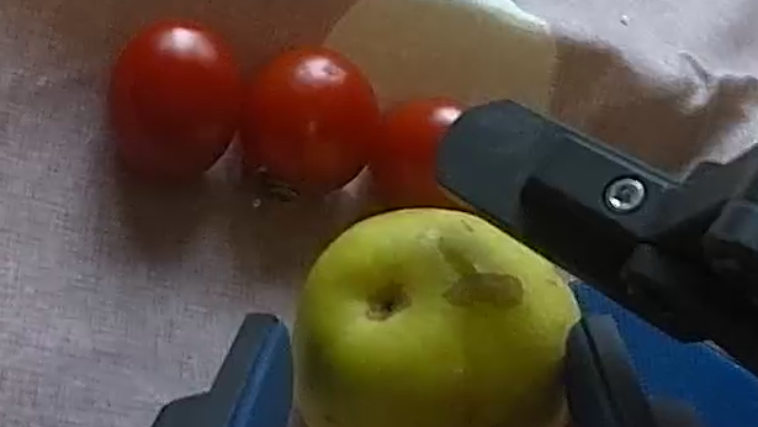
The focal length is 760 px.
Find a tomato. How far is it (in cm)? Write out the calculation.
Position in the image: (175, 82)
Edge pixels: (166, 176), (183, 22)
Apparent size = sqrt((183 - 166)^2 + (176 - 22)^2) = 155 px
True size ≈ 3.0 cm
Distance from the camera = focal length * true size / apparent size = 760 * 3.0 / 155 = 14.7 cm
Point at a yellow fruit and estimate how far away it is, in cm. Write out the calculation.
Position in the image: (428, 321)
Edge pixels: (295, 333), (561, 368)
Apparent size = sqrt((561 - 295)^2 + (368 - 333)^2) = 268 px
True size ≈ 4.0 cm
Distance from the camera = focal length * true size / apparent size = 760 * 4.0 / 268 = 11.3 cm
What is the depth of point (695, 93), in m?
0.219
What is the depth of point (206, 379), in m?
0.135
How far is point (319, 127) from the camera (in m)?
0.152
